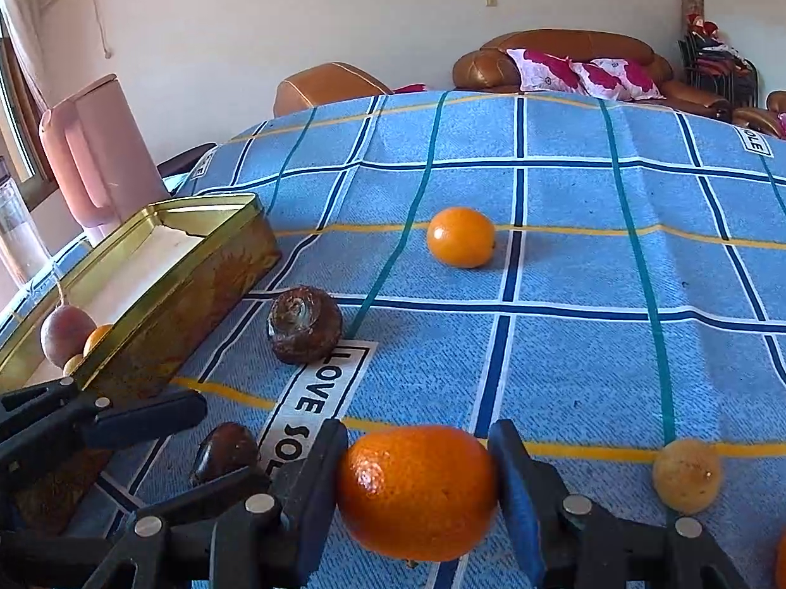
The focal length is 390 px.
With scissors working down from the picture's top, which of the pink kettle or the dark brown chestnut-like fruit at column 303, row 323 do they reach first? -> the pink kettle
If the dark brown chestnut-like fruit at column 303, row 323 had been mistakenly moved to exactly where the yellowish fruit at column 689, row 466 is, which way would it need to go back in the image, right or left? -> left
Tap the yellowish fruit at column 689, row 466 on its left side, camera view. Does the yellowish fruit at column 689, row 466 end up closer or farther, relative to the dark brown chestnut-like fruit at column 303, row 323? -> farther
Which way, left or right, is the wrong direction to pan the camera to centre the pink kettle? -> right
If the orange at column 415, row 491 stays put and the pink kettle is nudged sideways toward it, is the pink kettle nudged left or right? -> right
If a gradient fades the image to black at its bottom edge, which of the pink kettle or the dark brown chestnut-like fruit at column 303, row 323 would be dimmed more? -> the dark brown chestnut-like fruit
